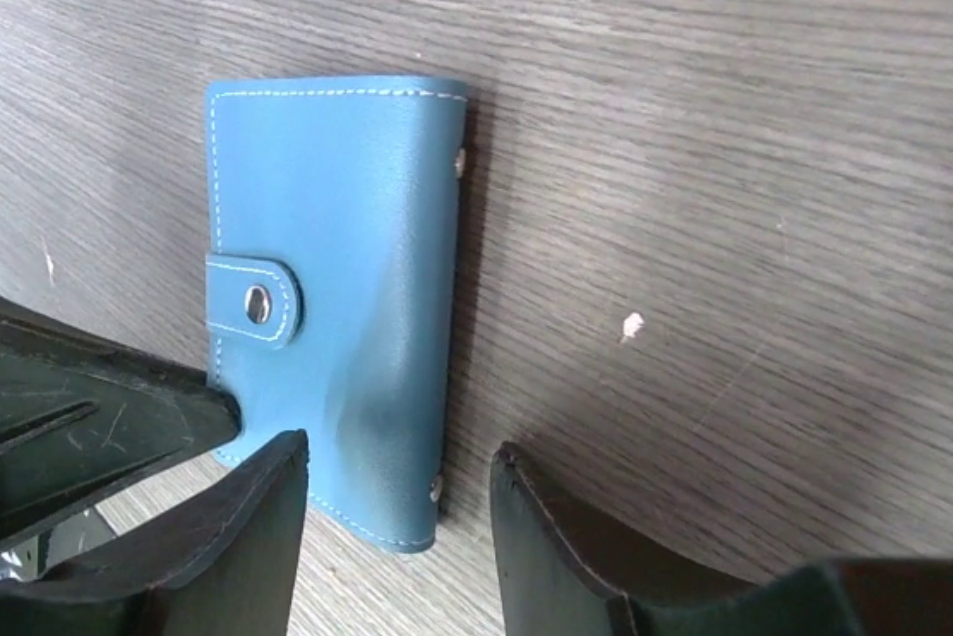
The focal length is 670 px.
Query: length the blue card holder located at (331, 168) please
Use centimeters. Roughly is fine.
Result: 10 cm
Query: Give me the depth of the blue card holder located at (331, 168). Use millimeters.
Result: 145 mm
